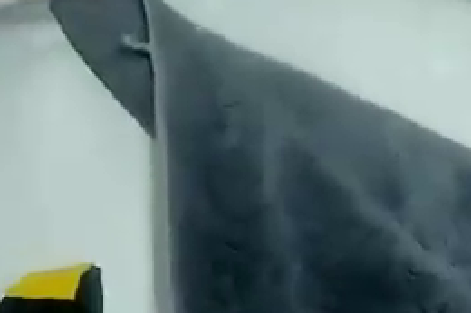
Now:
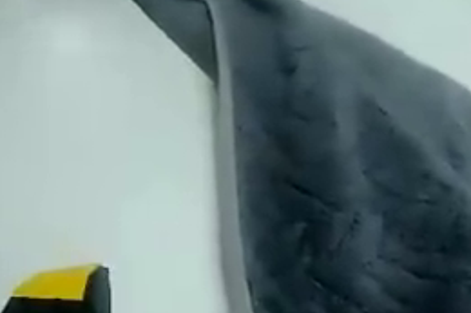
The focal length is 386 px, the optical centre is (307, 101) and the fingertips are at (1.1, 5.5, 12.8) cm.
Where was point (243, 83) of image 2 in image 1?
[178, 141]
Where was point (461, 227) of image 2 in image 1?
[387, 269]
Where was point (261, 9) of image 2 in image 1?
[199, 66]
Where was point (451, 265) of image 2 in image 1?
[376, 308]
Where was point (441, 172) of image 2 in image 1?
[368, 215]
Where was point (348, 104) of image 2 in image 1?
[275, 156]
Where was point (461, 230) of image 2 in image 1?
[386, 272]
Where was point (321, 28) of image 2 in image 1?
[261, 76]
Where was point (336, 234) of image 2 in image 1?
[262, 284]
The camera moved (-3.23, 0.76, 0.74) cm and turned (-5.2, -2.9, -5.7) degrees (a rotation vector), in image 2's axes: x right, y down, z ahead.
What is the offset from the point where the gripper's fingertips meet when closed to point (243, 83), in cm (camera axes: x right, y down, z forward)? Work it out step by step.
Match in image 1: (178, 141)
Lens distortion: too large to triangulate
Depth ≈ 24.6 cm
Right of the camera = (x − centre x) × depth / focal length = (243 − 307) × 24.6 / 386 = -4.1 cm
Down from the camera = (y − centre y) × depth / focal length = (83 − 101) × 24.6 / 386 = -1.1 cm
Offset = (right, down, depth) − fingertips = (-4.1, -1.1, 24.6) − (1.1, 5.5, 12.8) = (-5.2, -6.6, 11.8) cm
Is that point where the fingertips would close? no
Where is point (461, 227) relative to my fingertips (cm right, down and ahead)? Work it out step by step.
Match in image 1: (387, 269)
Lens distortion: too large to triangulate
Depth ≈ 16.4 cm
Right of the camera ≈ 7.2 cm
Down from the camera ≈ 5.9 cm
Offset = (right, down, depth) − fingertips = (7.2, 5.9, 16.4) − (1.1, 5.5, 12.8) = (6.1, 0.4, 3.6) cm
Is that point where the fingertips would close? no
